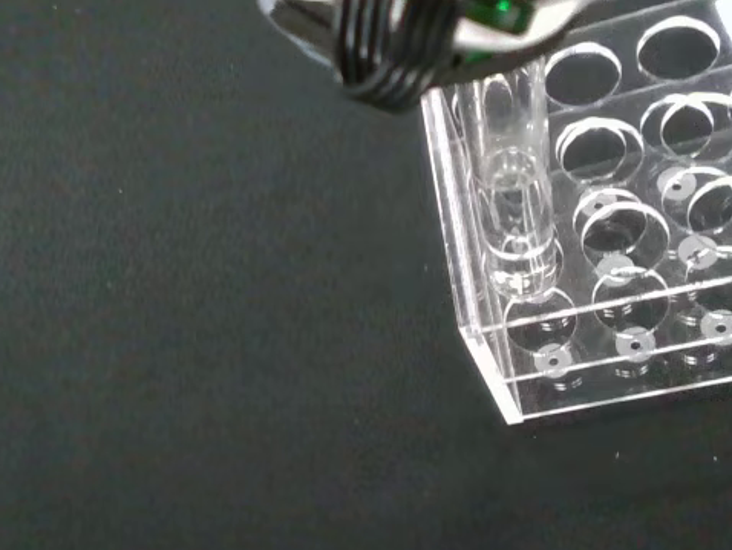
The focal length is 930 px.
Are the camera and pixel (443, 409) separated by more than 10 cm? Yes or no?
yes
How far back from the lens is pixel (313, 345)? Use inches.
approximately 12 in
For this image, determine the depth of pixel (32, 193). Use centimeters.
approximately 38 cm
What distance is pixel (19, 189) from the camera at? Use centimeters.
approximately 38 cm
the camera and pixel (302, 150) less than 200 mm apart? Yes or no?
no
